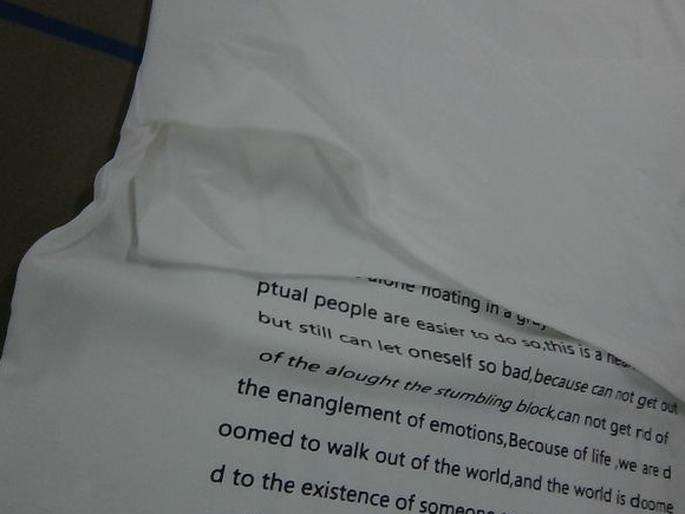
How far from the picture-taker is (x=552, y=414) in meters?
0.35

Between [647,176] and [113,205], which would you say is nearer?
[113,205]

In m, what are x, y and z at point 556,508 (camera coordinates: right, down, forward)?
(0.133, 0.156, 0.341)

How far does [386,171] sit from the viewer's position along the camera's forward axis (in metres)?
0.34

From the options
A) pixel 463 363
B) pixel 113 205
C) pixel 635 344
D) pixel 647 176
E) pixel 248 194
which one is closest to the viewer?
pixel 113 205

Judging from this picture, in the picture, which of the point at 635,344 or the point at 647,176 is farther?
the point at 647,176

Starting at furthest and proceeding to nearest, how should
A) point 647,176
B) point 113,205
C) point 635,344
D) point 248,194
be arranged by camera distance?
point 647,176
point 635,344
point 248,194
point 113,205

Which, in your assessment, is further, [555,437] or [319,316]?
[555,437]

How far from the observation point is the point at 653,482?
37.5 cm

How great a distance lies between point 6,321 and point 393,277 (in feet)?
0.66

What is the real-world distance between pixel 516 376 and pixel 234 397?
6.95 inches

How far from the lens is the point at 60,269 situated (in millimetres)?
259

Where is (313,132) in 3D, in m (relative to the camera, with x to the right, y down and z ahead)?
(-0.017, -0.073, 0.322)

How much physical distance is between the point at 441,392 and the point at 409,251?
3.39 inches

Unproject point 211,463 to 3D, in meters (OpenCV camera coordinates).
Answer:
(-0.065, 0.102, 0.269)

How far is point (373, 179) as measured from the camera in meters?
0.33

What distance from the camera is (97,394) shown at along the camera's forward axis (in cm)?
25.5

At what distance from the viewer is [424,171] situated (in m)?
0.35

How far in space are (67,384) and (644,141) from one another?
0.43 meters

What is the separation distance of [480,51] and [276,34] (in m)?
0.15

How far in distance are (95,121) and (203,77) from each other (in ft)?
0.21

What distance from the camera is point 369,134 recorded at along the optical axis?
13.31 inches

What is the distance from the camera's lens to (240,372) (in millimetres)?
282
